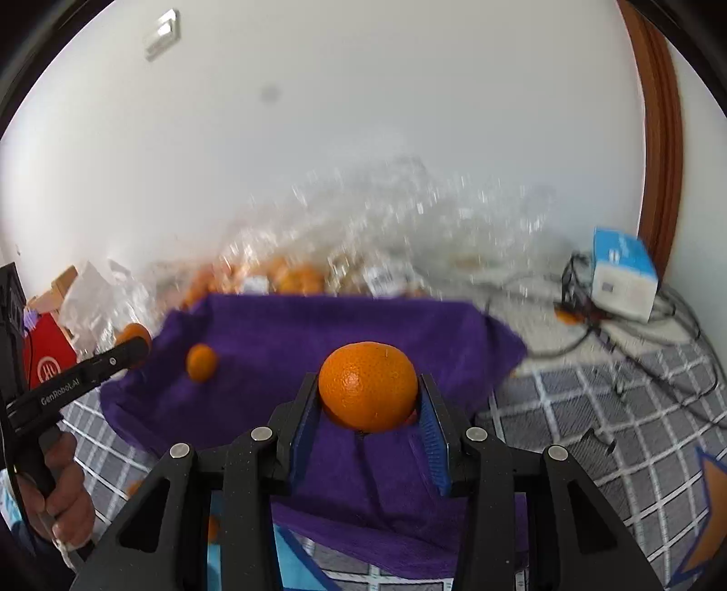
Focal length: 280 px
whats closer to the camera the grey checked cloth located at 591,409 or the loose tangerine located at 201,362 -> the grey checked cloth
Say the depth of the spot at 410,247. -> 31.0 centimeters
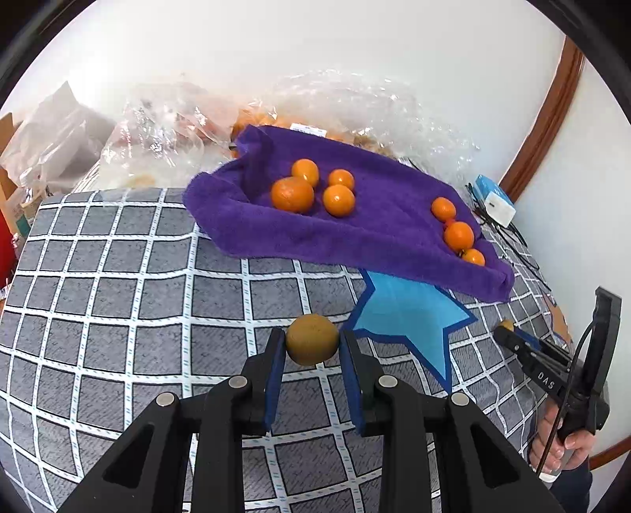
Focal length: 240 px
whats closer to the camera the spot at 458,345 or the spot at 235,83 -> the spot at 458,345
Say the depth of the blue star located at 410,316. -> 20.0 centimeters
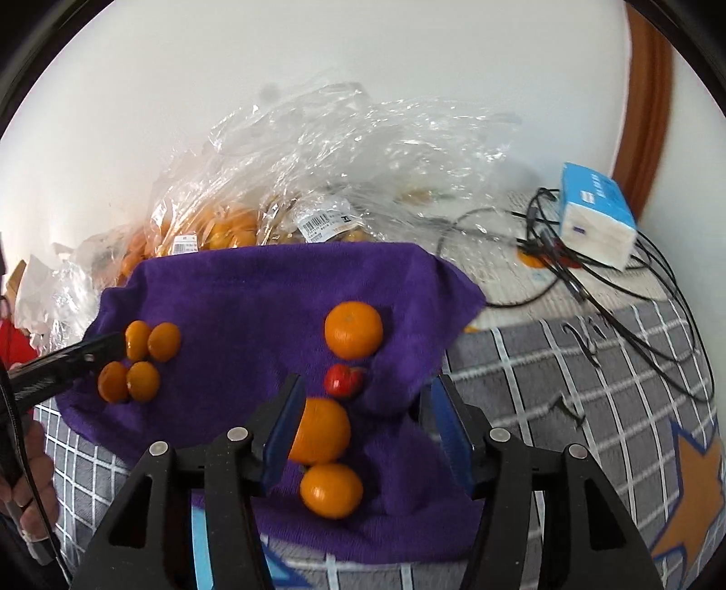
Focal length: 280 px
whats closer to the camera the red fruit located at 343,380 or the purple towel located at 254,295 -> the red fruit
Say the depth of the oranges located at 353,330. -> 17.6 centimeters
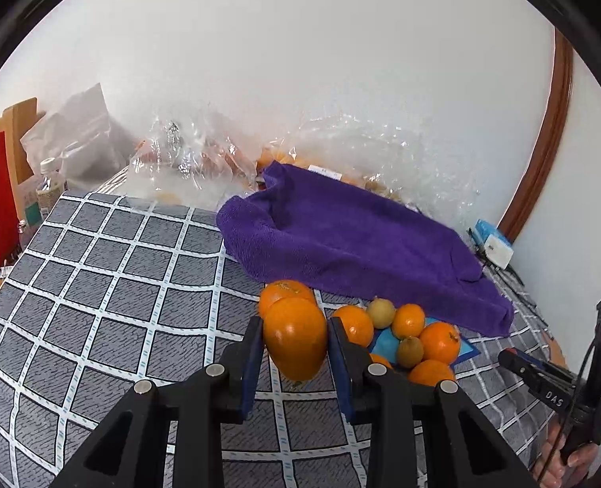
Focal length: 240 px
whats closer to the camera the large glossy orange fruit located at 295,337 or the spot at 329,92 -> the large glossy orange fruit located at 295,337
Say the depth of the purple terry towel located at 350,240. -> 29.1 centimeters
